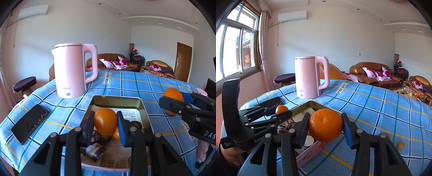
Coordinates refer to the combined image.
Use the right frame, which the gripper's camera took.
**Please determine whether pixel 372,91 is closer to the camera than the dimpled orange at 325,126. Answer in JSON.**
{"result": false}

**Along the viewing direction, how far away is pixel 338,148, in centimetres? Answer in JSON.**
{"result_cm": 17.5}

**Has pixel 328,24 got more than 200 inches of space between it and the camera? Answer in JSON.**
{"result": false}

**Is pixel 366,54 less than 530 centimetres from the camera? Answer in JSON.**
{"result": true}

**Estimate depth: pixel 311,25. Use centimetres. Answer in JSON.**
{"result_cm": 174.8}

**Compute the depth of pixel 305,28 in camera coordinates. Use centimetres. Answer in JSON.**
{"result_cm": 174.3}

